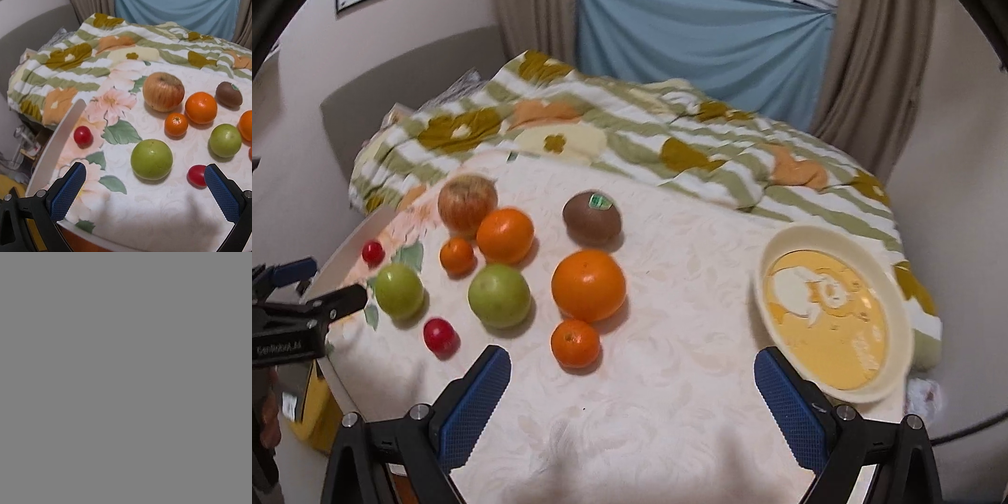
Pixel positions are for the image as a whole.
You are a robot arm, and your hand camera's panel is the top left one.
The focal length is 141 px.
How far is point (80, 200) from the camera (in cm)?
16.2
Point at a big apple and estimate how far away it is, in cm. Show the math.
Location: (163, 91)
Edge pixels: (143, 83), (182, 101)
Size in the image = √((182 − 143)² + (101 − 83)²) = 43 px
Actual size ≈ 6.8 cm
Distance = focal length × actual size / size in the image = 141 × 6.8 / 43 = 22.3 cm
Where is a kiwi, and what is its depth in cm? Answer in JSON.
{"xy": [229, 94], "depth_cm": 23.5}
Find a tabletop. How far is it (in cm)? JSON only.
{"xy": [158, 202], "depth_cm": 16.3}
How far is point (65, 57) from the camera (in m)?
0.721
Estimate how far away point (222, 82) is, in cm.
25.0
